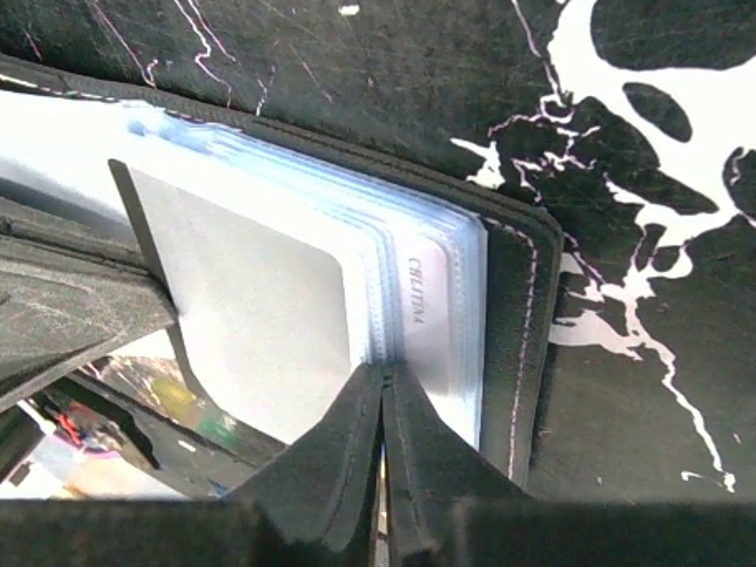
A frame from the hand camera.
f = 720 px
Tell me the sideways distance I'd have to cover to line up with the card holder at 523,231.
My estimate is 22 mm to the right.
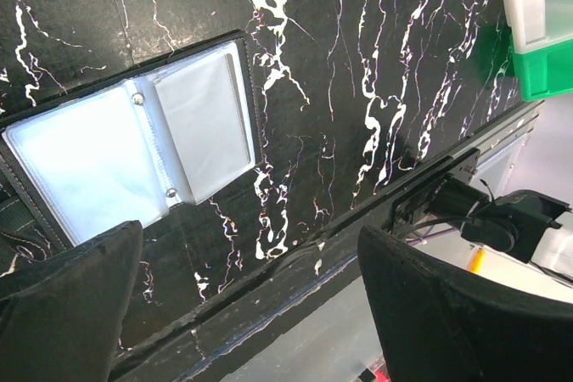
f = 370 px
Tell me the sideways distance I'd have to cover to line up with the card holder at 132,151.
My estimate is 70 mm to the left.
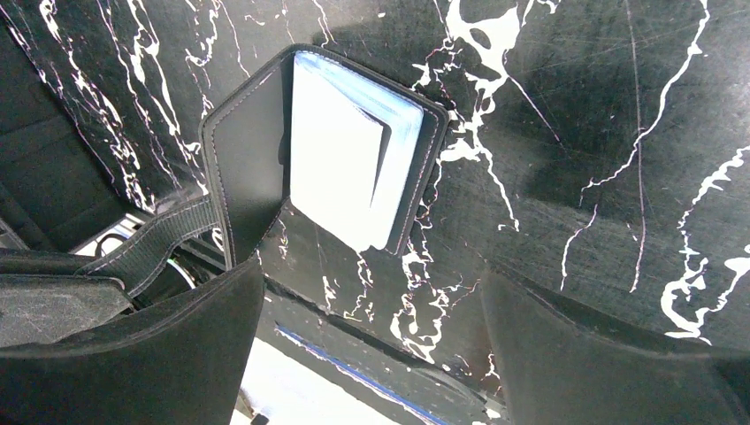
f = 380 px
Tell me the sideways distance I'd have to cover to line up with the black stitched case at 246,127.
My estimate is 51 mm to the left.
